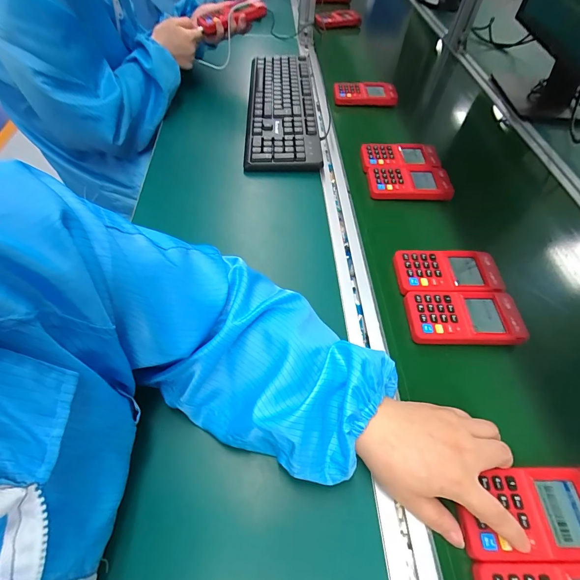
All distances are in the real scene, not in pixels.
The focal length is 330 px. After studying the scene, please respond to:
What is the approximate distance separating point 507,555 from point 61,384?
0.366 m

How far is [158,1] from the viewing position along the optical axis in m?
1.016

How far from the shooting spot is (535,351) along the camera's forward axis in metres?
1.379

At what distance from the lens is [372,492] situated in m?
0.307

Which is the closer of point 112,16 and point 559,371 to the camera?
point 112,16

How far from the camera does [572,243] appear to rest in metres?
1.051

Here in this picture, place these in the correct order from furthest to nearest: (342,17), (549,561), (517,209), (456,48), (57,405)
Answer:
1. (342,17)
2. (456,48)
3. (517,209)
4. (549,561)
5. (57,405)

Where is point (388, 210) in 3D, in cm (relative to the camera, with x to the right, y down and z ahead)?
(17.2, -13.9, 58.0)

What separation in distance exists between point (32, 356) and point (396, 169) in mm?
568

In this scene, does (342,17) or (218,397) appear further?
(342,17)

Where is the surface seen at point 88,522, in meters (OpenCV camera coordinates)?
(-0.135, 0.156, 0.223)

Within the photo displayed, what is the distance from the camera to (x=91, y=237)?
0.753 ft

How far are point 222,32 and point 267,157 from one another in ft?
1.203

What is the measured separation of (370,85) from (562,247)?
832mm

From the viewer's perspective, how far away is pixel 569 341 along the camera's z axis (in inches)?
48.78

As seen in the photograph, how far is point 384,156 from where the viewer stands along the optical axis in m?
0.603

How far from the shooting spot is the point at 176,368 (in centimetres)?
31.0

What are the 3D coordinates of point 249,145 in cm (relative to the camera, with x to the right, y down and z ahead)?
(-7.3, -26.2, 60.2)

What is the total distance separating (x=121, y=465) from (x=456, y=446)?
0.274 meters

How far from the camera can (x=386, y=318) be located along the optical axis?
0.428 m

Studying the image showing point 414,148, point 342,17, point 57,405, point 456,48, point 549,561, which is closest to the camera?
point 57,405

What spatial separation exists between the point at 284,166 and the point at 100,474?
505 millimetres

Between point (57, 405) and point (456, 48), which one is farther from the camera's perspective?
point (456, 48)
